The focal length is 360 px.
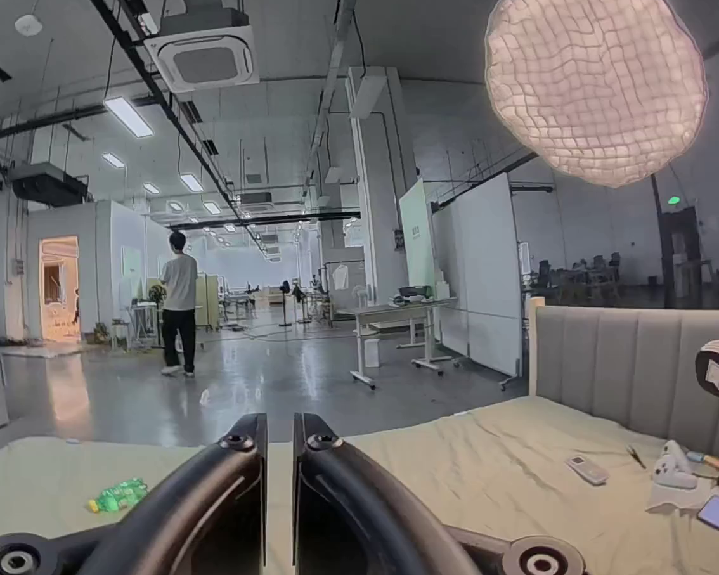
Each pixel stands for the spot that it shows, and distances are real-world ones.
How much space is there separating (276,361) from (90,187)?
18.736 feet

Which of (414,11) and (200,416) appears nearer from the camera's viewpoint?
(200,416)

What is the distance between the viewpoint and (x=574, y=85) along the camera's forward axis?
1.023 meters

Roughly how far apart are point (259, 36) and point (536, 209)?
7.941 metres

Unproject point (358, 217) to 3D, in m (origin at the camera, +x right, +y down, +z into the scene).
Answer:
(0.000, -1.499, 7.743)

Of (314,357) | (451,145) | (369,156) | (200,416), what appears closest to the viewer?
(200,416)

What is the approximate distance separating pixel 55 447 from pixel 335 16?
20.571ft

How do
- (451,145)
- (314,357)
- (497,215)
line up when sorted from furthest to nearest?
(451,145) > (314,357) > (497,215)

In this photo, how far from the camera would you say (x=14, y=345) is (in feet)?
15.407

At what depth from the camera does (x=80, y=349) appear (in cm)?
498.5

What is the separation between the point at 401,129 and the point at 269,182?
3304mm

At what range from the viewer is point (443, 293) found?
411.3cm

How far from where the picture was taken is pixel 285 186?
311.52 inches

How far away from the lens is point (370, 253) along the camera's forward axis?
255.98 inches

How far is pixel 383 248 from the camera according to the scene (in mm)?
6424

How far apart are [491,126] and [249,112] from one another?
575.3cm

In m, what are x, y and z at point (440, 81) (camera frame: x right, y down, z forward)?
(1.970, -4.421, 7.058)

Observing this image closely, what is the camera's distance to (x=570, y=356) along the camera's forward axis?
1.155m

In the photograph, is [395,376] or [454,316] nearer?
[395,376]

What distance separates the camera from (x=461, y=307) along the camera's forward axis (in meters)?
4.071

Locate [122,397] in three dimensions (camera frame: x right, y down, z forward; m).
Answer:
(-2.282, 1.163, 2.952)

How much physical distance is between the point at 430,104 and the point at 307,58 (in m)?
2.970

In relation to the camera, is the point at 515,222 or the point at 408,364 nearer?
the point at 515,222
